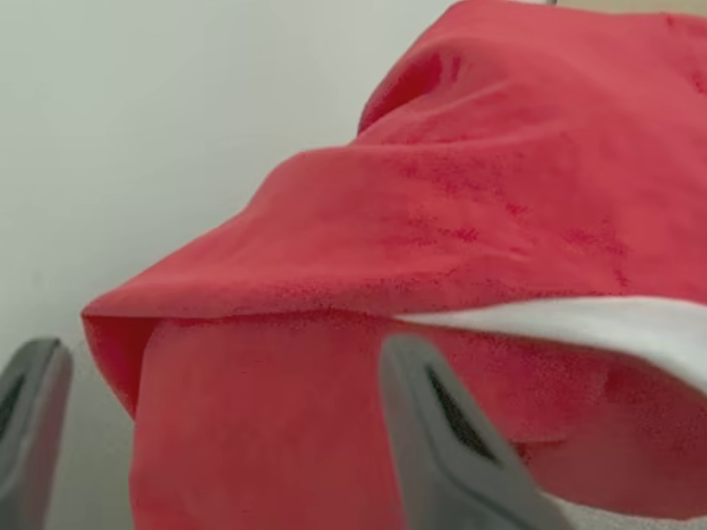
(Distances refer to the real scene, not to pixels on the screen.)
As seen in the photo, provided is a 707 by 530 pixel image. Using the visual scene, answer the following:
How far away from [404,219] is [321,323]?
0.091 ft

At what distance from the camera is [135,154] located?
33.33 inches

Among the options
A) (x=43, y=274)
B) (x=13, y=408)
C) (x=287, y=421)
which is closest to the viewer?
(x=13, y=408)

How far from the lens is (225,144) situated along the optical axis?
97.8cm

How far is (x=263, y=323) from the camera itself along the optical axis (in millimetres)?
173

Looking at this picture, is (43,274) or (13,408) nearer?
(13,408)

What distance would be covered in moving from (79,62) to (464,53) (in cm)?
64.5

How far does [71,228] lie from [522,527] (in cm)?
78.7

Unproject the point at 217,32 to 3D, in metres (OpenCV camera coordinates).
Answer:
(-0.157, -0.271, 0.896)

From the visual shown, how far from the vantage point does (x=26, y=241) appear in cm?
74.5

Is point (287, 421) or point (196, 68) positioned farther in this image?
point (196, 68)

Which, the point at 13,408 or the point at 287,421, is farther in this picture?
the point at 287,421

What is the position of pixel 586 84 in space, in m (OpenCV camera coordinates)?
(0.047, -0.037, 0.172)

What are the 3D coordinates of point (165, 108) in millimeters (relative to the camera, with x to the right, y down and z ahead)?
(-213, -179, 864)

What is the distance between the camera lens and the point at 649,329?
144 millimetres

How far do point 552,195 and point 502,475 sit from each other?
0.09 meters

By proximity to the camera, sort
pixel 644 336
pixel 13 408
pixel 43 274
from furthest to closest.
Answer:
pixel 43 274, pixel 644 336, pixel 13 408

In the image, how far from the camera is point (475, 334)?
0.487ft

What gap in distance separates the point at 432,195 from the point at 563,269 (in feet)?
0.10

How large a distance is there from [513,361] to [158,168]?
0.79 meters

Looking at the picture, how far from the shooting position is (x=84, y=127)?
76.7cm

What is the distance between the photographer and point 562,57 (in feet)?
0.59

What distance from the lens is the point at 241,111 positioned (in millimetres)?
985
